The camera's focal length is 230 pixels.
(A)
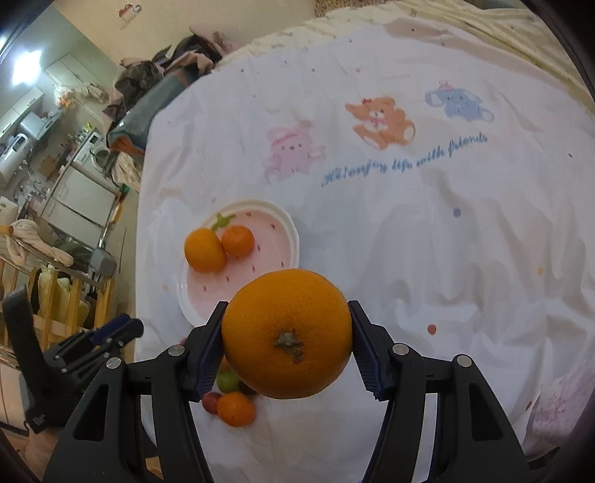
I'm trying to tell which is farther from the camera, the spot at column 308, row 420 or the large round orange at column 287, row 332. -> spot at column 308, row 420
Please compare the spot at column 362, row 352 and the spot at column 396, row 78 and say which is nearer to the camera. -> spot at column 362, row 352
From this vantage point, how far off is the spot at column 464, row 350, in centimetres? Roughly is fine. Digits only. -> 15
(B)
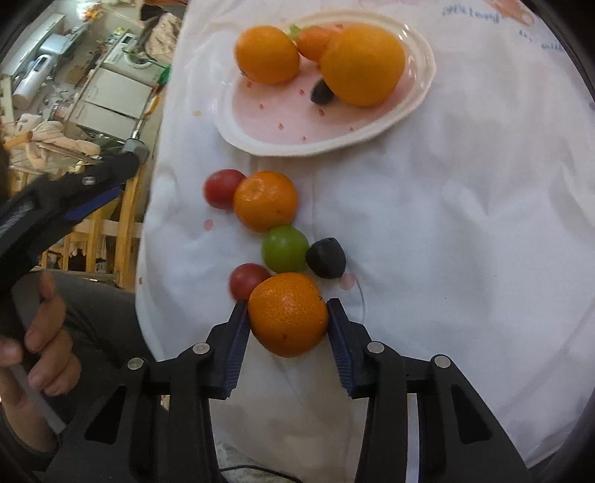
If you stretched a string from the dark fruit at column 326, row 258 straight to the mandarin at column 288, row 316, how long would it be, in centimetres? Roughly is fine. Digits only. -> 4
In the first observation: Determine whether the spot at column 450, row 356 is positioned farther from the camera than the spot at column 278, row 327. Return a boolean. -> True
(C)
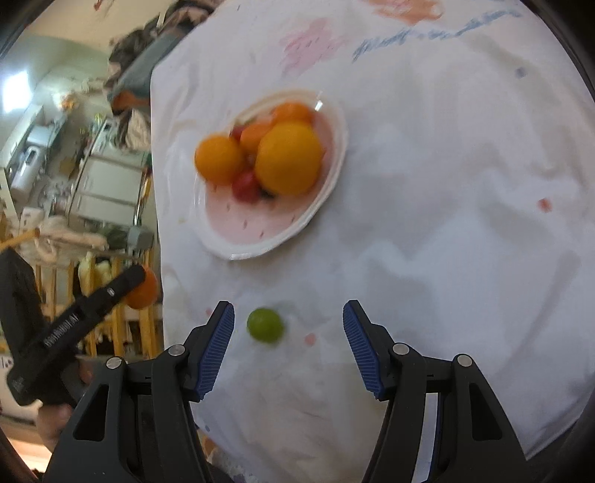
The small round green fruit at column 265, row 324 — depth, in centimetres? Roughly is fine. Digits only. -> 18
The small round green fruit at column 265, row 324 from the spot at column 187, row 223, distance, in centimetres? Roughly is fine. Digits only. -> 18
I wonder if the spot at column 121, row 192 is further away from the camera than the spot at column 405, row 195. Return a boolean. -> True
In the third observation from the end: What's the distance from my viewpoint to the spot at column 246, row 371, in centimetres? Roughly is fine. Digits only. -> 8
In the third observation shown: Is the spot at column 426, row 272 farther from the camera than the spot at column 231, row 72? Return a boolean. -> False
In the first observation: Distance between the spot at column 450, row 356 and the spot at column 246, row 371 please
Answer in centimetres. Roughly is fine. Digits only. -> 19
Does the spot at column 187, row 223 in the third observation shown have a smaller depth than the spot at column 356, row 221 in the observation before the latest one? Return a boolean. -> False
